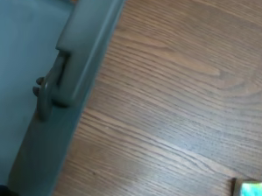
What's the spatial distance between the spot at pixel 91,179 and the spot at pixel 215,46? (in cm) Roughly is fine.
My estimate is 25 centimetres.
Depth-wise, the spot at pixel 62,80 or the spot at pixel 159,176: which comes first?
The spot at pixel 62,80 sits closer.
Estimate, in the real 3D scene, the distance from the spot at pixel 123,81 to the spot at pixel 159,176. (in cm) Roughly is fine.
Roughly 13 centimetres.
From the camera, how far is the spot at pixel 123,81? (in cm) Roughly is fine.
Estimated at 39 centimetres.
